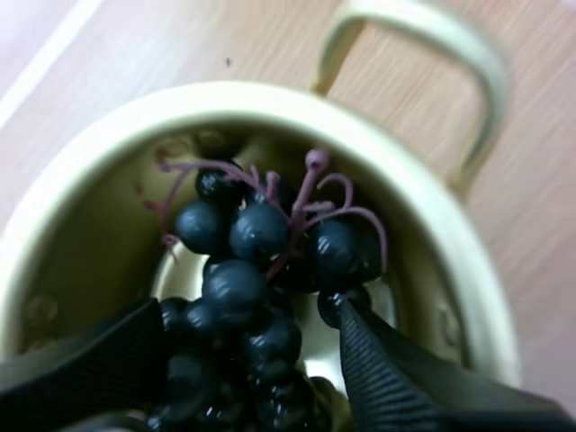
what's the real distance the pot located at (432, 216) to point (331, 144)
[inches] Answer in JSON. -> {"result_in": 1.3}
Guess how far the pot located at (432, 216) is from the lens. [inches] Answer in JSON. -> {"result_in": 3.5}
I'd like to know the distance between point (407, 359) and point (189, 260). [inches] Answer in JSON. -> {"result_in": 5.1}
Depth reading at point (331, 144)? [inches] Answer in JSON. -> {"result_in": 3.9}
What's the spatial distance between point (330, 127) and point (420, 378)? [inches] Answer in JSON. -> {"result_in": 2.6}
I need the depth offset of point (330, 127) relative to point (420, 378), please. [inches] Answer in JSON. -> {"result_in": 1.3}
